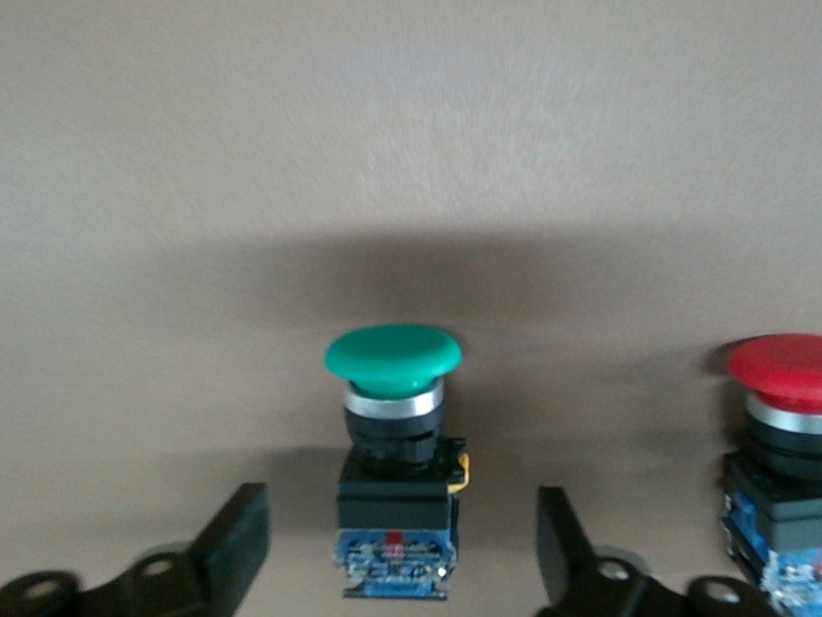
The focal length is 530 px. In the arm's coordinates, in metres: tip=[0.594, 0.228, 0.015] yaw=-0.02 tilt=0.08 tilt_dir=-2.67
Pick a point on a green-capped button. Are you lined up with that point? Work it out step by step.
Green-capped button: at (395, 442)
Where the gripper would land: (406, 506)
Gap right in the image ≈ -0.001 m
Gap up in the image ≈ 0.024 m
Image right, in the arm's axes = (cos(yaw), sin(yaw)) = (cos(-0.02), sin(-0.02)) = (1.000, -0.020)
Image up, in the arm's axes = (-sin(yaw), cos(yaw)) = (0.020, 1.000)
Move = gap right × image right + gap up × image up = -0.001 × (1.000, -0.020) + 0.024 × (0.020, 1.000) = (-0.001, 0.024) m
Target = tip + move = (0.594, 0.228) + (-0.001, 0.024) = (0.593, 0.252) m
Distance to move = √((-0.001)² + 0.024²) = 0.024 m
Lined up (within 0.02 m)? 0.024 ≥ 0.02, so no
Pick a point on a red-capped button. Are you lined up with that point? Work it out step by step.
Red-capped button: at (802, 455)
Where the gripper would land: (406, 506)
Gap right in the image ≈ 0.113 m
Gap up in the image ≈ 0.021 m
Image right, in the arm's axes = (cos(yaw), sin(yaw)) = (cos(-0.02), sin(-0.02)) = (1.000, -0.020)
Image up, in the arm's axes = (-sin(yaw), cos(yaw)) = (0.020, 1.000)
Move = gap right × image right + gap up × image up = 0.113 × (1.000, -0.020) + 0.021 × (0.020, 1.000) = (0.113, 0.019) m
Target = tip + move = (0.594, 0.228) + (0.113, 0.019) = (0.707, 0.247) m
Distance to move = √(0.113² + 0.019²) = 0.115 m
Lined up (within 0.02 m)? 0.115 ≥ 0.02, so no
